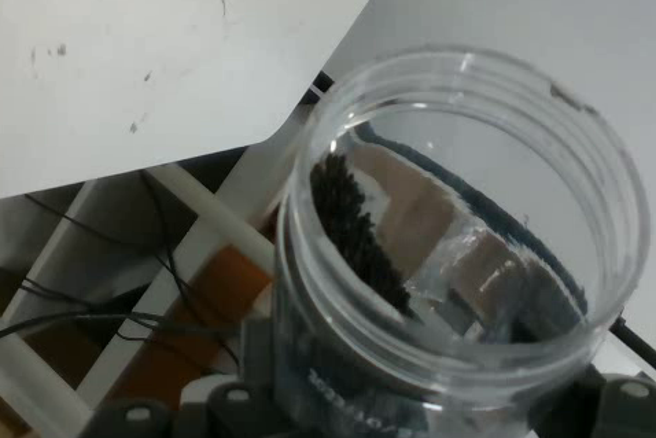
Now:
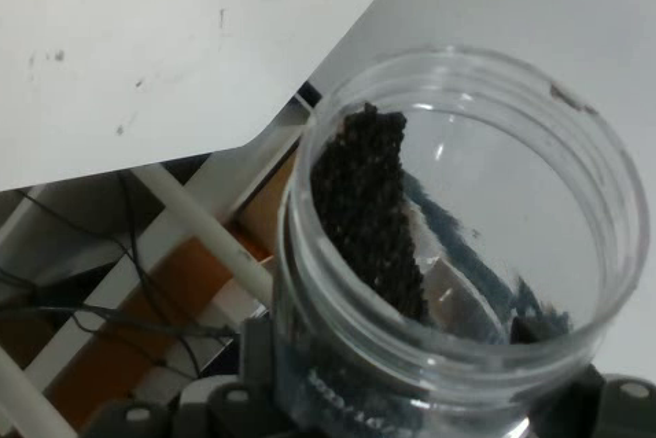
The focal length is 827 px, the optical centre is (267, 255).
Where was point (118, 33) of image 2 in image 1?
[117, 26]
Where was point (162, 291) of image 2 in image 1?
[204, 300]
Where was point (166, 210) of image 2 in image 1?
[199, 219]
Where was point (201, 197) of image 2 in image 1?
[232, 203]
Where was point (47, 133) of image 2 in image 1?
[57, 133]
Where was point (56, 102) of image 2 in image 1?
[63, 100]
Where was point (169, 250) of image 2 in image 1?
[206, 258]
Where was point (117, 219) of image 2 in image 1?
[155, 234]
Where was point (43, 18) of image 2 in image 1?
[37, 12]
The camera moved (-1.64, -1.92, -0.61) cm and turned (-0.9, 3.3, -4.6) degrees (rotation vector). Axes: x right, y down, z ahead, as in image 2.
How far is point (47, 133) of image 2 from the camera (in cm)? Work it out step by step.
In image 1: (57, 133)
Lens distortion: small
With the camera's turn undone = (57, 133) rotated by (0.9, -3.3, 4.6) degrees = (16, 99)
Shift in y = 99 - 133 = -34 px
Pixels from centre = 99 - 255 = -156 px
Depth = (focal length * move down - pixels from centre * move ahead) / shift = (827 * (-1.92) - (-156) * (-0.61)) / (-34) = (-1587.84 - 95.16) / (-34) = -1683 / (-34) = 49.5 cm
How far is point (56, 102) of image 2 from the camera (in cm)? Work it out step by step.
In image 1: (63, 100)
Lens distortion: small
With the camera's turn undone = (63, 100) rotated by (0.9, -3.3, 4.6) degrees = (25, 66)
Shift in y = 66 - 102 = -36 px
Pixels from centre = 66 - 255 = -189 px
Depth = (focal length * move down - pixels from centre * move ahead) / shift = (827 * (-1.92) - (-189) * (-0.61)) / (-36) = (-1587.84 - 115.29) / (-36) = -1703.13 / (-36) = 47.3 cm
